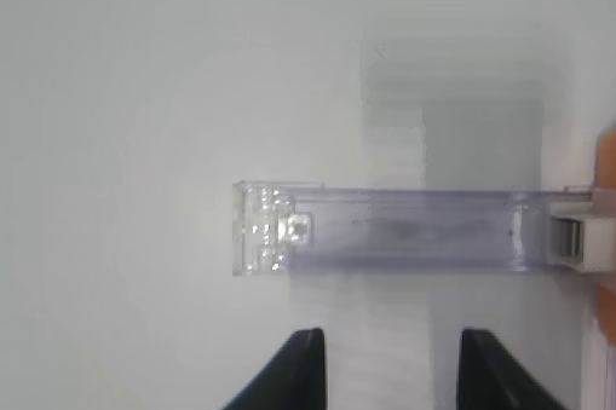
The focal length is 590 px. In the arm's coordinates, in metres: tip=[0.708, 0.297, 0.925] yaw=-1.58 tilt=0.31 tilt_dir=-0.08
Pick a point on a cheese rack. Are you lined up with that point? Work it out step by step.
Cheese rack: at (399, 227)
Going straight down, the gripper lands at: (380, 262)
Error right in the image ≈ 0.009 m
Error up in the image ≈ 0.016 m
Image right, in the arm's axes = (cos(yaw), sin(yaw)) = (cos(-1.58), sin(-1.58)) = (-0.009, -1.000)
Image up, in the arm's axes = (-sin(yaw), cos(yaw)) = (1.000, -0.009)
Move = error right × image right + error up × image up = 0.009 × (-0.009, -1.000) + 0.016 × (1.000, -0.009) = (0.016, -0.009) m
Goal = tip + move = (0.708, 0.297) + (0.016, -0.009) = (0.724, 0.288) m
Distance to move = √(0.016² + (-0.009)²) = 0.018 m
Lined up (within 0.02 m)? 0.018 < 0.02, so yes
